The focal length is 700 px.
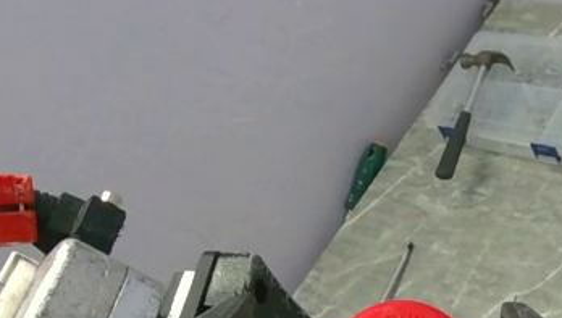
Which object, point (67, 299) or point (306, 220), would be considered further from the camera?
point (306, 220)

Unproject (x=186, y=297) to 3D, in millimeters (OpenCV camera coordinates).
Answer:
(-27, 42, 214)

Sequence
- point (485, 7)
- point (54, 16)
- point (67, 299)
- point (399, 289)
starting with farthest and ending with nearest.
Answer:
point (485, 7) → point (399, 289) → point (54, 16) → point (67, 299)

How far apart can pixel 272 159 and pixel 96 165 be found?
19.1cm

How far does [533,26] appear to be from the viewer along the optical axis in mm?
821

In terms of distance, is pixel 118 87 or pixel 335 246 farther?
pixel 335 246

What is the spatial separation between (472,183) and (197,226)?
289 mm

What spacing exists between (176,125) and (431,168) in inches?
11.04

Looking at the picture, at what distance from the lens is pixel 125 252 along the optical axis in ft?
2.268

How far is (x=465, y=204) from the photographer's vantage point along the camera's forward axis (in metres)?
0.716

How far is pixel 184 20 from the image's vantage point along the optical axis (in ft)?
2.241

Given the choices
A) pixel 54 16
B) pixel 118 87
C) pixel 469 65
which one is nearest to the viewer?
pixel 54 16

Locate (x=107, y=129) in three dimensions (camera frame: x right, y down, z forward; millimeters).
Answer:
(-150, -24, 660)

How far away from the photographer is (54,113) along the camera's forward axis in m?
0.630

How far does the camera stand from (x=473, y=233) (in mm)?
688

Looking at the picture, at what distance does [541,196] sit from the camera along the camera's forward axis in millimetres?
664

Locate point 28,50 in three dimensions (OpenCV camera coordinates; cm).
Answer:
(-19.7, -8.4, 61.0)

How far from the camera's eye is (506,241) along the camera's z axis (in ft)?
2.155

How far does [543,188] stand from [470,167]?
0.095 meters

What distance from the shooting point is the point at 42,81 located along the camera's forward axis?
61.9 centimetres

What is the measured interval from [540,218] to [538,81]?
149 millimetres

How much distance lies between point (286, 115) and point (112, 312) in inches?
24.77

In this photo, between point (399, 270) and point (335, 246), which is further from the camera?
point (335, 246)
